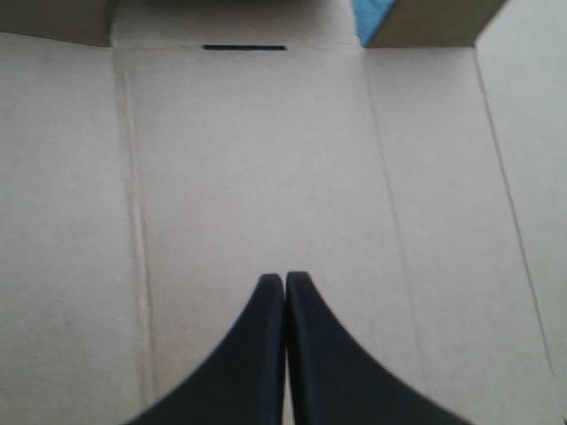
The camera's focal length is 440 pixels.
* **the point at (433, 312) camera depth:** 303 mm
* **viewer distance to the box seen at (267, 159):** 300 mm
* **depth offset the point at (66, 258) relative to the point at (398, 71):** -83 mm
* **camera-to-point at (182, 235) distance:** 276 mm
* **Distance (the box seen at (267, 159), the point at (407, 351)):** 159 mm
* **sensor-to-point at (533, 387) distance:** 308 mm
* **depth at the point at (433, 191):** 324 mm
